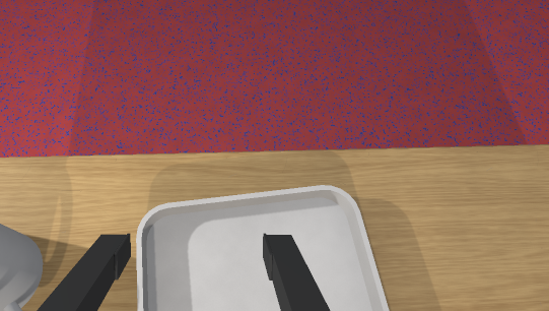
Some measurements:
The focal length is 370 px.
(1) How far is the point at (468, 207) beyond the tray at (229, 292) as seen from the camera?
Solution: 6.7 centimetres.
(2) How far is the point at (289, 114) beyond the point at (312, 219) as seen from the camera?
Solution: 95.2 centimetres.
(3) How far is the point at (35, 150) beyond the point at (291, 221) as seen from the camera?
Solution: 76.9 centimetres.
(4) Check if the point at (419, 295) is closer to camera than the point at (506, 98). Answer yes or no.
Solution: Yes.
(5) How far is the point at (312, 219) to the point at (289, 114)?
Solution: 97.3 centimetres.
